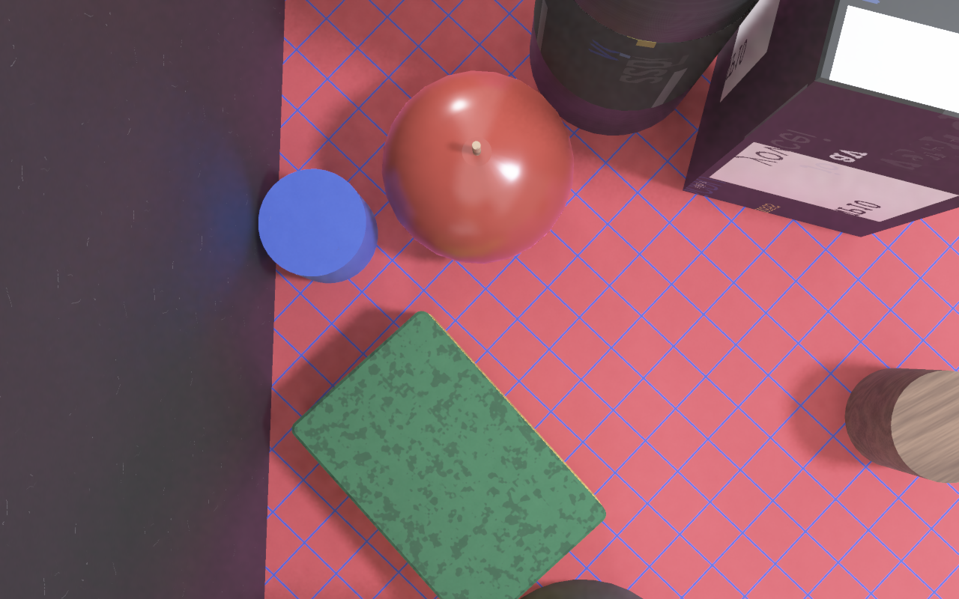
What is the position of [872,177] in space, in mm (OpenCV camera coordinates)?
(107, -33, 289)

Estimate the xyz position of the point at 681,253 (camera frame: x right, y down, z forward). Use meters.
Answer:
(0.072, -0.016, 0.377)

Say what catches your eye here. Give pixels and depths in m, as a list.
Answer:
- sponge [448,467]: 0.343 m

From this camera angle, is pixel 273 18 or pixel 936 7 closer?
pixel 936 7

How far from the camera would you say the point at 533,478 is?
1.123ft

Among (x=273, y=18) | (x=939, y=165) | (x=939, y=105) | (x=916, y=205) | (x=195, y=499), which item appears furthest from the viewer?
(x=273, y=18)

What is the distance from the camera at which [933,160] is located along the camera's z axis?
258mm

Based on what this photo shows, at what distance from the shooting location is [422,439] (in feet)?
1.126

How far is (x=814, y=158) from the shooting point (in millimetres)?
286

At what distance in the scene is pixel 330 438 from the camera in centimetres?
34.3

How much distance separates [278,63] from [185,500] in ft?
0.553

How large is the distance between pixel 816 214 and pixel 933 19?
0.457 feet

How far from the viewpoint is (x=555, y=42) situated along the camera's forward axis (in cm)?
31.0

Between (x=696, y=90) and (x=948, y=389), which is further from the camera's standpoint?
(x=696, y=90)

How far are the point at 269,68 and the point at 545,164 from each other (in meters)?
0.103

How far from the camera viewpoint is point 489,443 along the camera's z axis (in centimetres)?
34.3

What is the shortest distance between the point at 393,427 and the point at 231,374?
5.6 cm

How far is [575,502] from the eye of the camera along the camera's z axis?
34.2 centimetres
